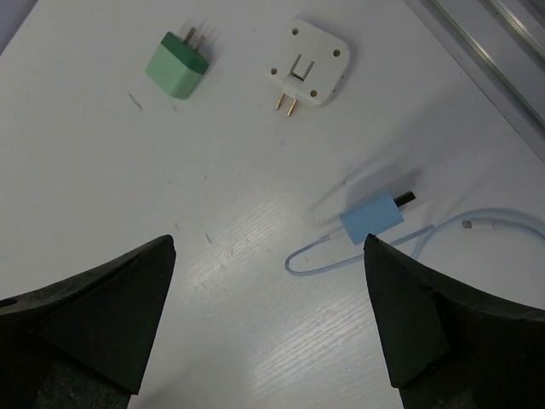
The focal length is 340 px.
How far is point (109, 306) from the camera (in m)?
0.095
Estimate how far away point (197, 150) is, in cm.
33.0
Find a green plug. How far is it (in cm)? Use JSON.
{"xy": [176, 67], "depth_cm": 29.8}
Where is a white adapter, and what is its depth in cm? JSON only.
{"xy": [309, 66], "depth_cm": 27.4}
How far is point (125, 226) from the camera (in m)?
0.365
